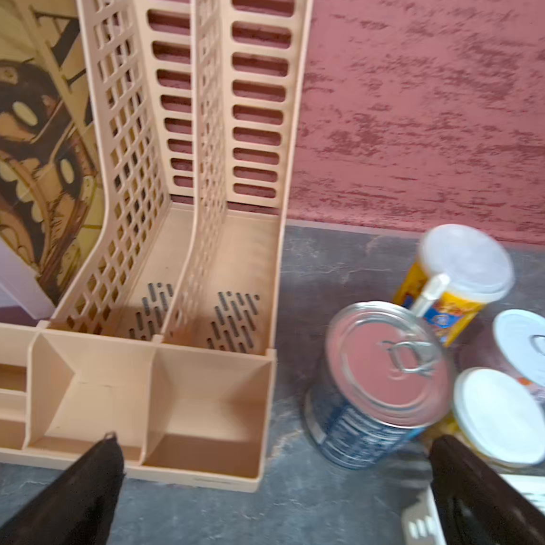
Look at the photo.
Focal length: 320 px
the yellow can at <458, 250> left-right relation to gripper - right
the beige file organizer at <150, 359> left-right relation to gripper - left
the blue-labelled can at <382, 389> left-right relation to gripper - right
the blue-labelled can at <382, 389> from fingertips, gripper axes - 6.7 cm right, 6.6 cm down, 8.7 cm forward
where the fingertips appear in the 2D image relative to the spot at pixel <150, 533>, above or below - above
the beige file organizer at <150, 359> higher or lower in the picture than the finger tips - higher
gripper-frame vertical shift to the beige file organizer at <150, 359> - 5.9 cm down
